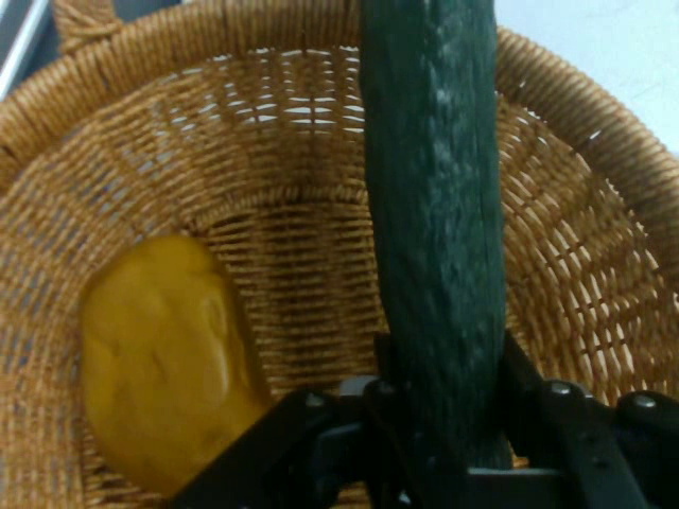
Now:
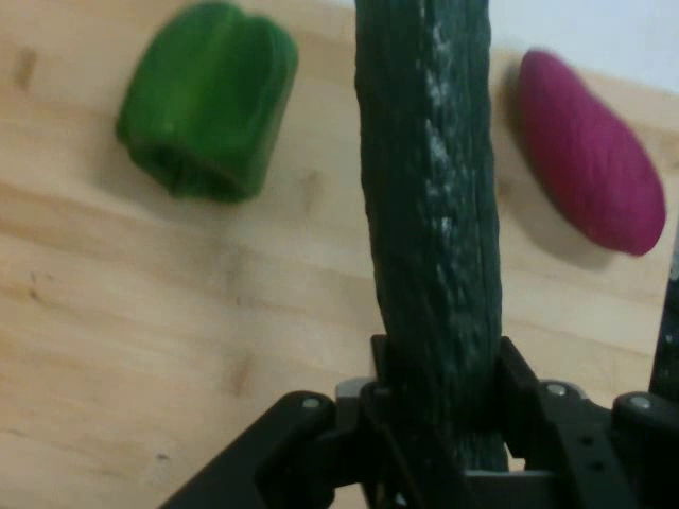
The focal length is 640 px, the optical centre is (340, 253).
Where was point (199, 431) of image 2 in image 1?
out of view
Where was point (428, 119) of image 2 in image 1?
moved
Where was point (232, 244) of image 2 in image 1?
out of view
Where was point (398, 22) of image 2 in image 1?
moved
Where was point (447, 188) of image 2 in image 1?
moved
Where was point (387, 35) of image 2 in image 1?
moved
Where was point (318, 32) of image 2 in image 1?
out of view
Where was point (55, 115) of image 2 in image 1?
out of view
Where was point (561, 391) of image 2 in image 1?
on the gripper
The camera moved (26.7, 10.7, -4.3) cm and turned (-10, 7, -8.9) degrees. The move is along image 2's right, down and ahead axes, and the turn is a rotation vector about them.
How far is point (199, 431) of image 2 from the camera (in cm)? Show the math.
Same point in image 1: out of view, so can't triangulate
Depth by eye ≈ 30.9 cm
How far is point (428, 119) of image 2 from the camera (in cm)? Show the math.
Same point in image 1: it moved, so can't triangulate
Depth by eye ≈ 14.0 cm
